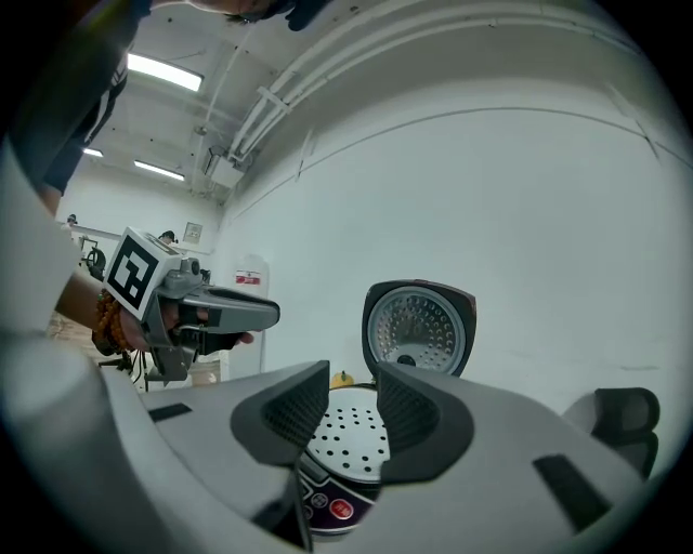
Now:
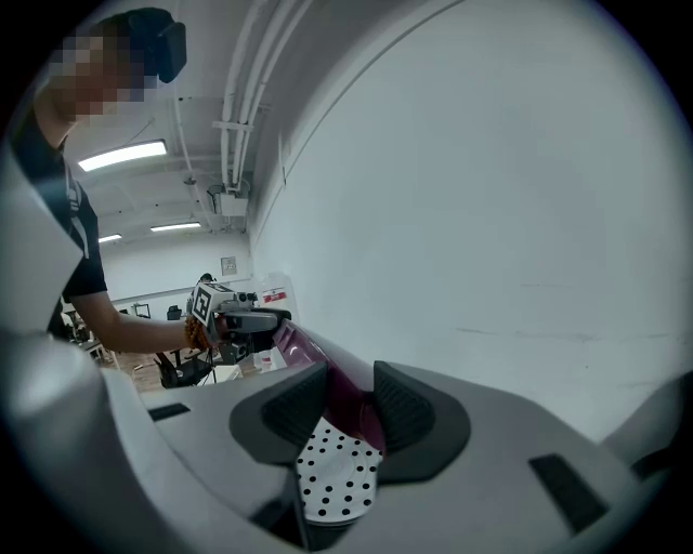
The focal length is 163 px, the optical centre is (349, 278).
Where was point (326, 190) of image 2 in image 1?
[346, 201]
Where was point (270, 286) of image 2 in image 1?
[247, 267]
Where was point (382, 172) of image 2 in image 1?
[408, 208]
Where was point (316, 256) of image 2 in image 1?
[313, 254]
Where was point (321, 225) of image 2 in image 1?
[329, 228]
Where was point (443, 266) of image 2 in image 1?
hidden
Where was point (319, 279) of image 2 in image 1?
[309, 276]
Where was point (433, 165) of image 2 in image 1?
[450, 220]
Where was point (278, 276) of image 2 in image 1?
[258, 260]
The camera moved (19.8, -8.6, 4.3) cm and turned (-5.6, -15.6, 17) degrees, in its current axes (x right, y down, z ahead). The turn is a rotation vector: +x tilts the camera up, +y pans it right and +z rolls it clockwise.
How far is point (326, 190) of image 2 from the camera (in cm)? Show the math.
In image 1: (346, 201)
Lens distortion: too large to triangulate
Depth by eye ≈ 80.9 cm
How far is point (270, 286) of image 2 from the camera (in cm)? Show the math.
In image 1: (247, 267)
Lens distortion: too large to triangulate
Depth by eye ≈ 135.4 cm
